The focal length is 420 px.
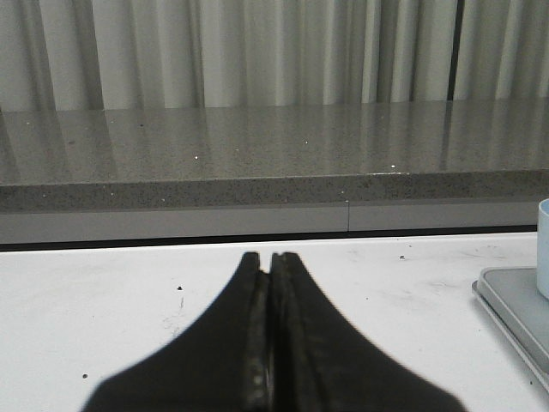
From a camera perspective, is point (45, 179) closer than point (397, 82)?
Yes

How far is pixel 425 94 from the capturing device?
1052 mm

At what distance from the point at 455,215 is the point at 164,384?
0.60 meters

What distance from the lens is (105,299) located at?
0.47 m

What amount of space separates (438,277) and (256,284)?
1.473 ft

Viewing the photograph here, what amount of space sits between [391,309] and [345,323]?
38.8cm

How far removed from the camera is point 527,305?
1.243 ft

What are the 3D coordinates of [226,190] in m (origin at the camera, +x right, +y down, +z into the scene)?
(-0.067, 0.006, 0.571)

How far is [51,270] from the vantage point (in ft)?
1.76

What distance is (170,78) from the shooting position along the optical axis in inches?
39.60

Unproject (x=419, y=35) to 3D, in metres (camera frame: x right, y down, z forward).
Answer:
(0.342, -0.358, 1.003)

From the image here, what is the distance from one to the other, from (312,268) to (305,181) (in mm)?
117

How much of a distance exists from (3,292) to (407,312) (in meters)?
0.45

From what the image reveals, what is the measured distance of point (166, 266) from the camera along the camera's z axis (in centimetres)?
53.7

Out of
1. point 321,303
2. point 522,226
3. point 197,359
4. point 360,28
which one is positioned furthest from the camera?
point 360,28

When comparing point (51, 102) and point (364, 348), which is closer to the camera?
point (364, 348)

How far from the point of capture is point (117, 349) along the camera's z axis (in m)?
0.39

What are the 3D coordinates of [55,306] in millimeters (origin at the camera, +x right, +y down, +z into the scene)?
(-238, 130, 460)

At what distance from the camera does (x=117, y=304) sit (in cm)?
46.3

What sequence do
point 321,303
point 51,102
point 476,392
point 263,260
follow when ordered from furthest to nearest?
1. point 51,102
2. point 263,260
3. point 476,392
4. point 321,303

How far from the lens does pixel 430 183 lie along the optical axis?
569 millimetres

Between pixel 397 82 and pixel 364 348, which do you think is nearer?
pixel 364 348

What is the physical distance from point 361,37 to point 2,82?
33.74 inches
